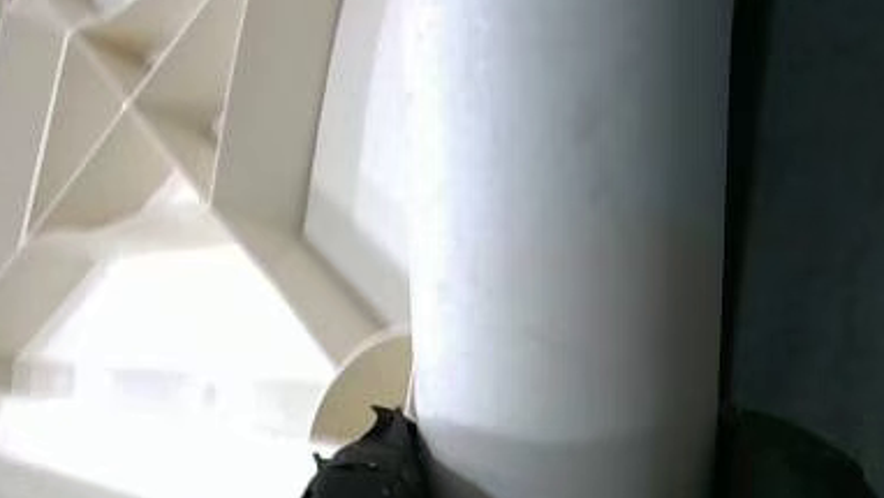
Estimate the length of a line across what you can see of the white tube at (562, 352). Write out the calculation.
Actual span ≈ 2.7 cm
Opposite edges: (417, 352), (718, 352)
Span in the image = 718 - 417 = 301 px
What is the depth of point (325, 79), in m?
0.300
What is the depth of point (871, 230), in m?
0.170
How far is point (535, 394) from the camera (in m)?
0.080
